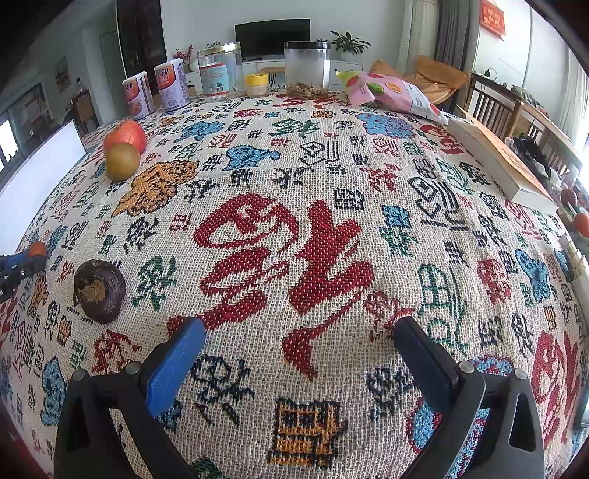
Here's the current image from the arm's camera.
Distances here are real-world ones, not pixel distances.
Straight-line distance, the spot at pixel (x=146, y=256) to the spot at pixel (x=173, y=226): 0.032 m.
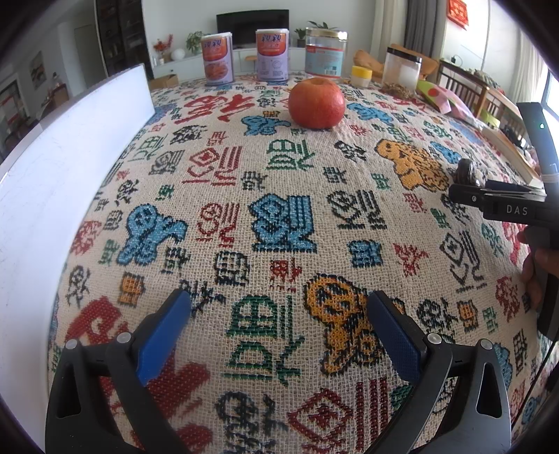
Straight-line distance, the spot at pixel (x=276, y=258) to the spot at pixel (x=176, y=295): 0.061 m.
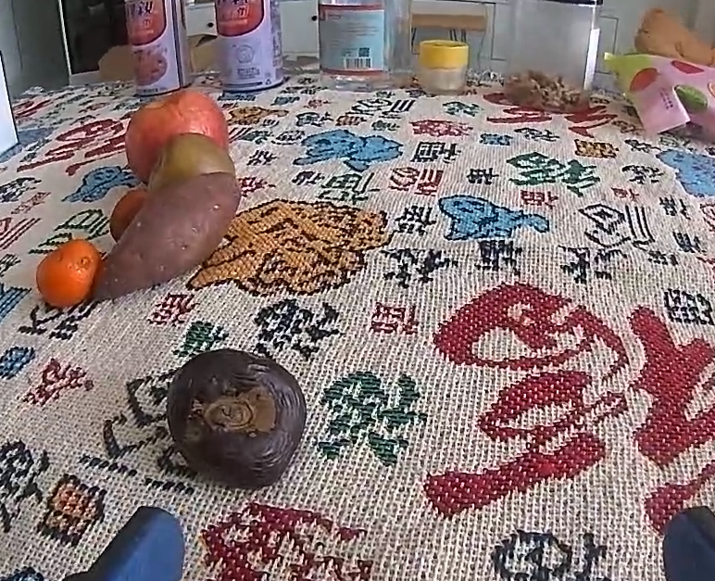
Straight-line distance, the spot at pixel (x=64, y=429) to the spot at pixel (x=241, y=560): 0.088 m.
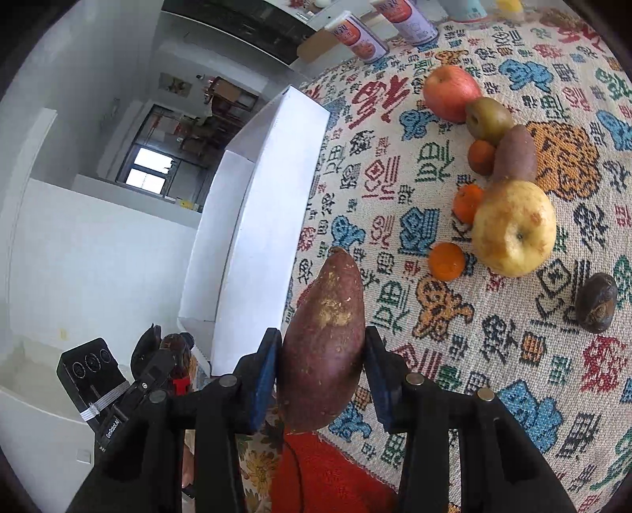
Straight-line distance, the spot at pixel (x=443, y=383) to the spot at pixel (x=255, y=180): 0.323 m.
